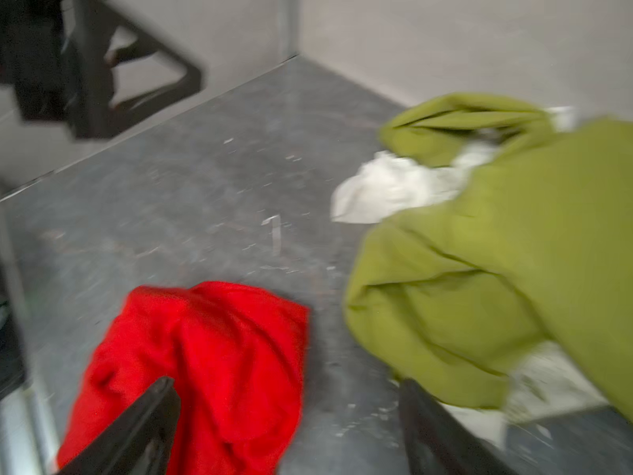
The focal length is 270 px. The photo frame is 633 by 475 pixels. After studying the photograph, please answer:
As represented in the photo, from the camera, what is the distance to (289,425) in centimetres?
22.7

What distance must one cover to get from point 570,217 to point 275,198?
343 mm

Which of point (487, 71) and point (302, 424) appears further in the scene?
point (487, 71)

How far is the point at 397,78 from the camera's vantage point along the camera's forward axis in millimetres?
595

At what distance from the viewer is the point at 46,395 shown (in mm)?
252

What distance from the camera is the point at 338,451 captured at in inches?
9.93

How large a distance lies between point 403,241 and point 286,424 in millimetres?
206

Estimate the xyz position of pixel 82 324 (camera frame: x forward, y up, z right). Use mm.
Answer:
(295, -100, -287)

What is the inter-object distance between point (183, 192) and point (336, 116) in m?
0.33

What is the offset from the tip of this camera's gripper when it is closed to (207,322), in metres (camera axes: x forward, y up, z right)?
(0.123, -0.017, -0.081)

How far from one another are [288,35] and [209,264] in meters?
0.65

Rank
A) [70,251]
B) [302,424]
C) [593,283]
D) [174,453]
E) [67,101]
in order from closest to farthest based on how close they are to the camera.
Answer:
[67,101]
[174,453]
[302,424]
[593,283]
[70,251]

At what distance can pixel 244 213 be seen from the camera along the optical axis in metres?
0.40

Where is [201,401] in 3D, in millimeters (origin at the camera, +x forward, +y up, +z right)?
(206, -125, -94)

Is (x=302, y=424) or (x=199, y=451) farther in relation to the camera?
(x=302, y=424)

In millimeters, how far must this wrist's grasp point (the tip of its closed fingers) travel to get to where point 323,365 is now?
214

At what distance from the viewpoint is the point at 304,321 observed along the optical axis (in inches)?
11.30

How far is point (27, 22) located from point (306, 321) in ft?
0.92

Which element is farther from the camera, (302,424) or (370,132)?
(370,132)

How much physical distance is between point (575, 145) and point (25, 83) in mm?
441

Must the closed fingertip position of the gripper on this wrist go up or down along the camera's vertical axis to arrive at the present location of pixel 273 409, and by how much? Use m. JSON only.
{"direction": "down", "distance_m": 0.086}

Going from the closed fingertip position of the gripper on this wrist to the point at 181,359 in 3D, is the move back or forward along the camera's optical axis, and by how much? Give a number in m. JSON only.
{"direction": "forward", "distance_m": 0.111}

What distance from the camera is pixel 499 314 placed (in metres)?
0.30

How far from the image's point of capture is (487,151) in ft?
1.35

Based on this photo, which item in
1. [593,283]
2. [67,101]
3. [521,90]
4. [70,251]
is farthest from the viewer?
[521,90]

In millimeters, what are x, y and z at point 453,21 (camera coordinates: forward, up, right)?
(478, 341, 228)

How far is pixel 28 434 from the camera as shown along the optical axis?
0.23 m
